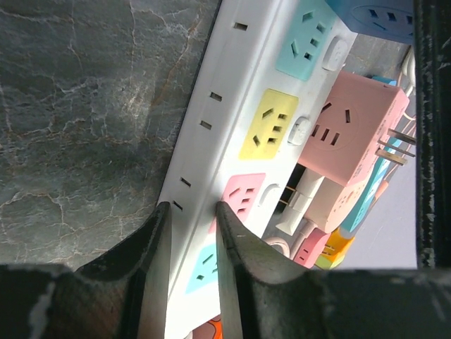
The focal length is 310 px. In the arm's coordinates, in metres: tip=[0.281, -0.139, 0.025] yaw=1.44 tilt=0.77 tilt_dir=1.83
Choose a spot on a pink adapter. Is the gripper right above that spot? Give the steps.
Pink adapter: at (366, 102)
Spot straight below the gripper: (192, 208)
Gap right in the image ≈ 0.099 m
Gap up in the image ≈ 0.036 m
Image right, in the arm's axes = (cos(yaw), sin(yaw)) = (cos(1.44), sin(1.44)) = (0.130, 0.991)
Image up, in the arm's axes = (-sin(yaw), cos(yaw)) = (-0.991, 0.130)
Move = gap right * image right + gap up * image up = 0.099 * (0.130, 0.991) + 0.036 * (-0.991, 0.130) = (-0.023, 0.103) m
Target = tip + move = (0.281, -0.139) + (-0.023, 0.103) = (0.258, -0.036) m
Distance to move = sqrt((-0.023)^2 + 0.103^2) = 0.106 m
Lined up (within 0.02 m)? 0.106 >= 0.02, so no
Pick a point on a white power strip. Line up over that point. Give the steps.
White power strip: at (248, 42)
Spot straight below the gripper: (192, 208)
Gap right in the image ≈ 0.027 m
Gap up in the image ≈ 0.074 m
Image right, in the arm's axes = (cos(yaw), sin(yaw)) = (cos(1.44), sin(1.44)) = (0.130, 0.991)
Image up, in the arm's axes = (-sin(yaw), cos(yaw)) = (-0.991, 0.130)
Move = gap right * image right + gap up * image up = 0.027 * (0.130, 0.991) + 0.074 * (-0.991, 0.130) = (-0.070, 0.036) m
Target = tip + move = (0.281, -0.139) + (-0.070, 0.036) = (0.211, -0.103) m
Distance to move = sqrt((-0.070)^2 + 0.036^2) = 0.079 m
Lined up to begin with (within 0.02 m)? 0.079 >= 0.02, so no
